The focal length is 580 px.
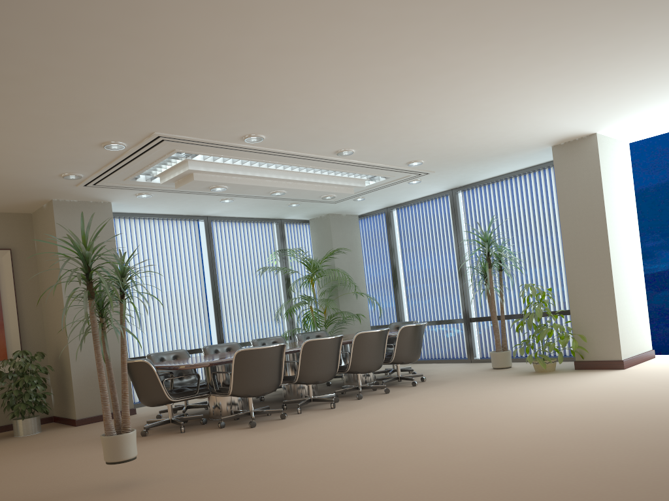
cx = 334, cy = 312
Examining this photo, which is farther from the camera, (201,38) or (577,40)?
(577,40)

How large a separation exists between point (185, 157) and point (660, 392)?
555 centimetres

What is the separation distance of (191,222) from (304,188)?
9.32ft

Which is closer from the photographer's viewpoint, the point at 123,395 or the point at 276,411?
the point at 123,395

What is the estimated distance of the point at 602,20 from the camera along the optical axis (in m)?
4.23

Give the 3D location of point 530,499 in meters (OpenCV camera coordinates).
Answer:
(1.06, 1.01, 3.11)

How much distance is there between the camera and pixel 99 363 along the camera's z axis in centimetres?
421

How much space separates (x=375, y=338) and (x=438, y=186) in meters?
3.63

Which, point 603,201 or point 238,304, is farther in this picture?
point 238,304

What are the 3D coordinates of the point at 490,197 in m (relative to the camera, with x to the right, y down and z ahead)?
(2.62, -1.92, 9.64)

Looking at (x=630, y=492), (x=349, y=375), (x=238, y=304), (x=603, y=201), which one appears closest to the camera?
(x=630, y=492)

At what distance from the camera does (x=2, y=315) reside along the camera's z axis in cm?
797

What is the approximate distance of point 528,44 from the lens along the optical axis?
451 cm

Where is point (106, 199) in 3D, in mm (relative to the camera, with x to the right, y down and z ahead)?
(-3173, -1560, 8029)

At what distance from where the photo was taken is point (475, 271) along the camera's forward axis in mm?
9038

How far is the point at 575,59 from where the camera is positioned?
490cm

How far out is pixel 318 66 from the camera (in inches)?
176

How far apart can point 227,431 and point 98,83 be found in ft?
11.5

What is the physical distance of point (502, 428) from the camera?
4813mm

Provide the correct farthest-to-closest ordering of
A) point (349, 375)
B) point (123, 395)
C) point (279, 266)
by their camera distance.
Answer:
point (279, 266) > point (349, 375) > point (123, 395)

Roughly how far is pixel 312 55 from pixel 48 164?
11.4ft

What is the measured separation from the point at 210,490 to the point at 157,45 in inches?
120

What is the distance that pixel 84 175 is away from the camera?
6.74m
